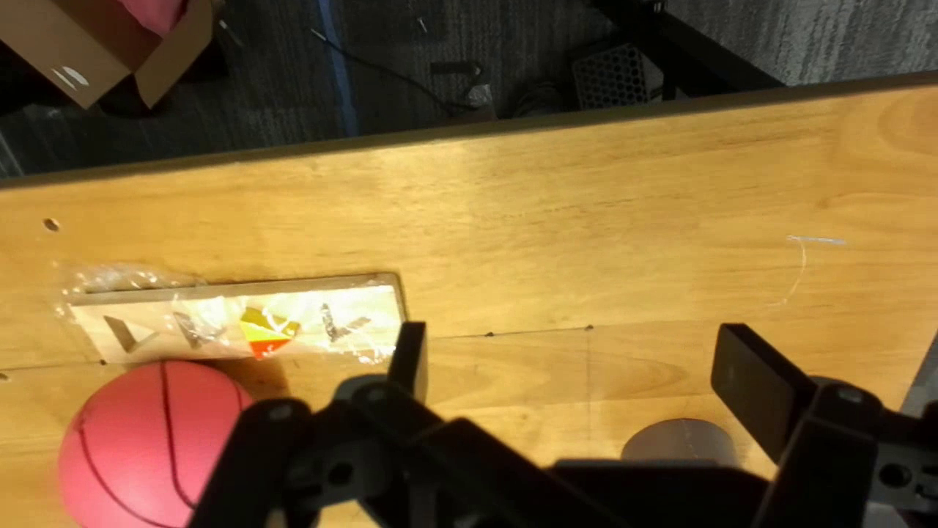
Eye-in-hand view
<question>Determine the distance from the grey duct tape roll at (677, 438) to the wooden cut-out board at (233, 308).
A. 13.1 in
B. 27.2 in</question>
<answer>A</answer>
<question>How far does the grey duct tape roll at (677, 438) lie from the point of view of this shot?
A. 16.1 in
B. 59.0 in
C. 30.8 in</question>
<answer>A</answer>
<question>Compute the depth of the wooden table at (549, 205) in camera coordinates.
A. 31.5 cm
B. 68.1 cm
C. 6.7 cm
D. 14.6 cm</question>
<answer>A</answer>
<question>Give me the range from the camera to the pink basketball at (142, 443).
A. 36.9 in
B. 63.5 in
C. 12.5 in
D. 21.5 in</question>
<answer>C</answer>
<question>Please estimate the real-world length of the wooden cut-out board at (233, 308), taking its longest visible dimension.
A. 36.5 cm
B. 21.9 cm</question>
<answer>B</answer>
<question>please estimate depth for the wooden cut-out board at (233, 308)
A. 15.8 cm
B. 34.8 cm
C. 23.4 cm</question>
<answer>B</answer>
